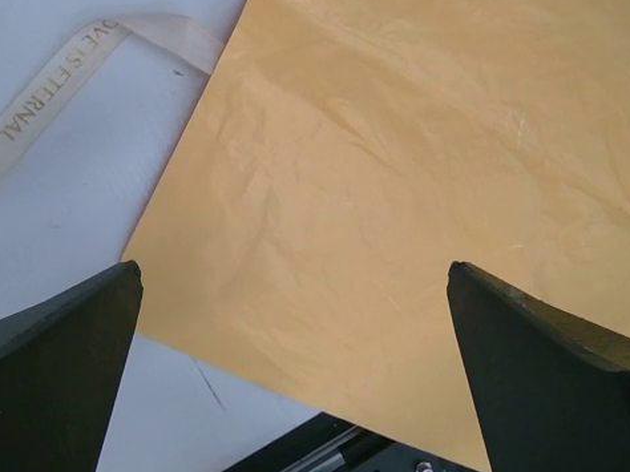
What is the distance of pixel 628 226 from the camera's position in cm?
44.9

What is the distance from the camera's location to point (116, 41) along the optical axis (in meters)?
0.32

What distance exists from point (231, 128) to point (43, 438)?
0.27 meters

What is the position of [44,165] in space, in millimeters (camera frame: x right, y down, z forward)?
(-172, -45, 323)

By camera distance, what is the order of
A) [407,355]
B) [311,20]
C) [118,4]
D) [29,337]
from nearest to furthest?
[29,337], [118,4], [311,20], [407,355]

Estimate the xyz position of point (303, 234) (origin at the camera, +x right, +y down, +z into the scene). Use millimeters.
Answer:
(-8, -1, 369)

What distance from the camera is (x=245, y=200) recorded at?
1.162 ft

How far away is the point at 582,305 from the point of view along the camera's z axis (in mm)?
446

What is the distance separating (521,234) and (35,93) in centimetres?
36.7

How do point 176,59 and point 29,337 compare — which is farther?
point 176,59

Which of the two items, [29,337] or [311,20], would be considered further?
[311,20]

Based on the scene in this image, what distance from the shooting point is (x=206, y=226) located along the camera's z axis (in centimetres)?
35.1

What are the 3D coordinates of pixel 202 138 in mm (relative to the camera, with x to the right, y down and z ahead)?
(-74, -64, 341)

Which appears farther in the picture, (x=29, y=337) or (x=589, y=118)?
(x=589, y=118)

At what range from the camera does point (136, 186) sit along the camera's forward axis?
0.34m

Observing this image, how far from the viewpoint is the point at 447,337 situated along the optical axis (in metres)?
0.42

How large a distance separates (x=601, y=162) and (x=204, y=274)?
0.34 m

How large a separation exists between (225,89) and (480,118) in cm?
19.5

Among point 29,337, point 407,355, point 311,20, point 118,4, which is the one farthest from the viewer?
point 407,355

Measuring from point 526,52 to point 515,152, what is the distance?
78 mm

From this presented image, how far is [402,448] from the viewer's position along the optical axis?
427mm

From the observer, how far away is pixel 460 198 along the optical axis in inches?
15.84

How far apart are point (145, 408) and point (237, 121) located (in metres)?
0.21
